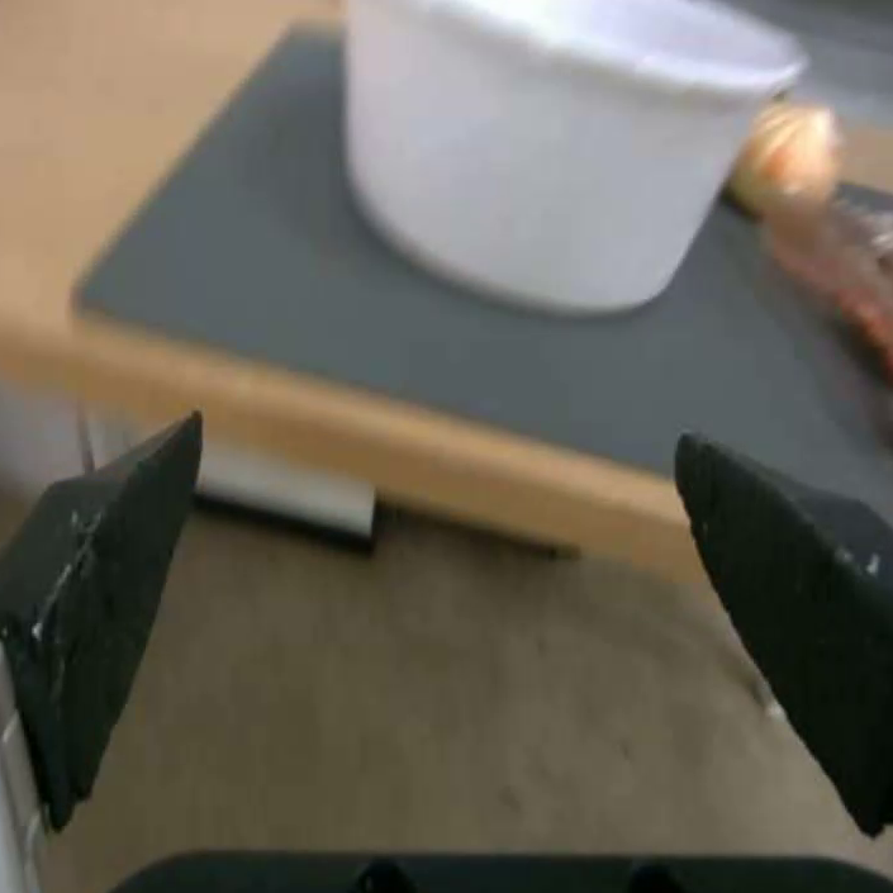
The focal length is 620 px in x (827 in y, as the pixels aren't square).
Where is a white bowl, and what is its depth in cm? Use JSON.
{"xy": [555, 147], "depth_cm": 26.3}
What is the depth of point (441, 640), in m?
1.122
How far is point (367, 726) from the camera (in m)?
1.008
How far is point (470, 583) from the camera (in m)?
1.208
